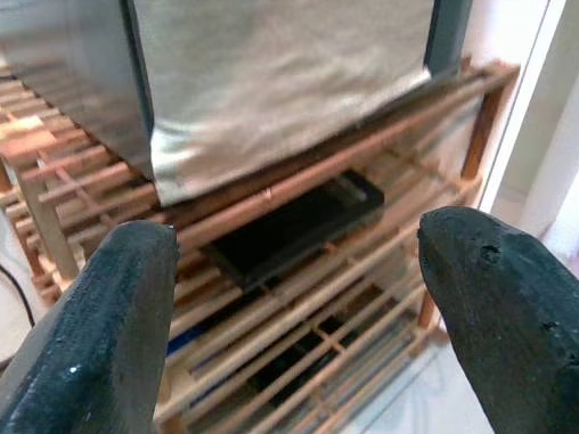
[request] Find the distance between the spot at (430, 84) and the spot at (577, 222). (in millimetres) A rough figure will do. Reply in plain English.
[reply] The distance of the spot at (430, 84) from the spot at (577, 222) is about 910 millimetres.
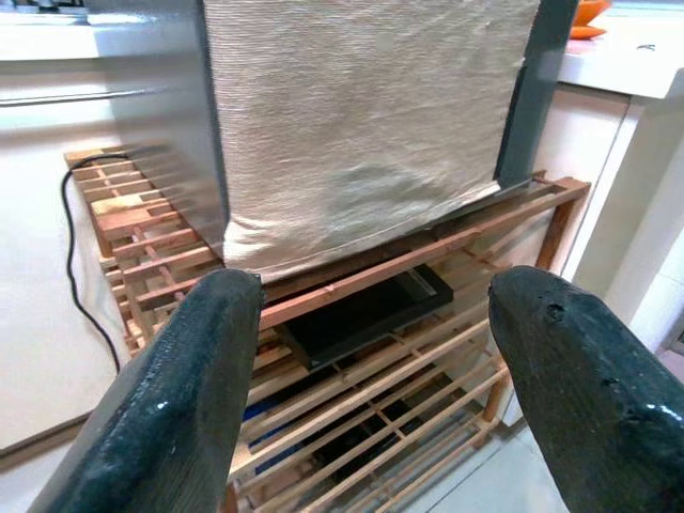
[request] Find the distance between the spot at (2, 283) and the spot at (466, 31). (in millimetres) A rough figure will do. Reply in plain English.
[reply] The distance of the spot at (2, 283) from the spot at (466, 31) is about 767 millimetres.
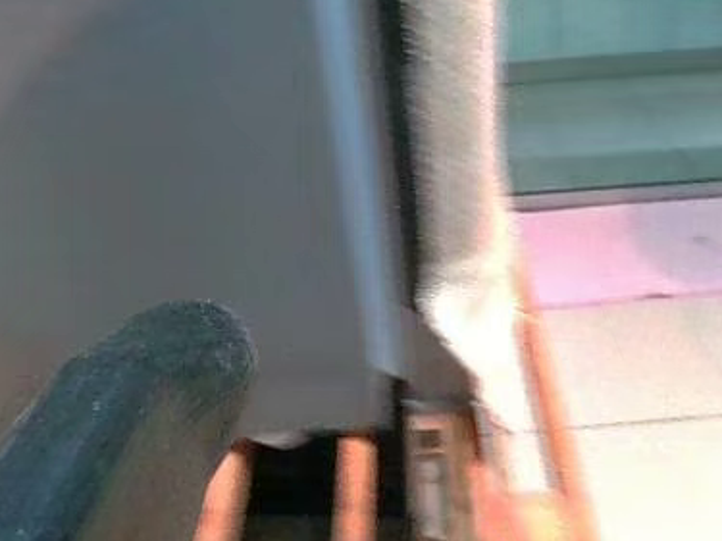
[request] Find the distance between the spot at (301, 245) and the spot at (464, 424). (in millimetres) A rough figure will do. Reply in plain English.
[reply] The distance of the spot at (301, 245) from the spot at (464, 424) is about 95 millimetres.
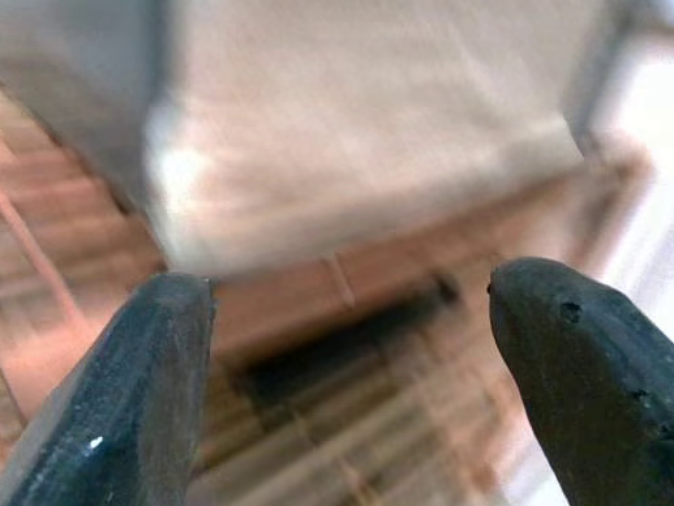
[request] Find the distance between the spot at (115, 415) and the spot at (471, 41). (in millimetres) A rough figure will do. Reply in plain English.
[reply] The distance of the spot at (115, 415) from the spot at (471, 41) is about 262 millimetres.
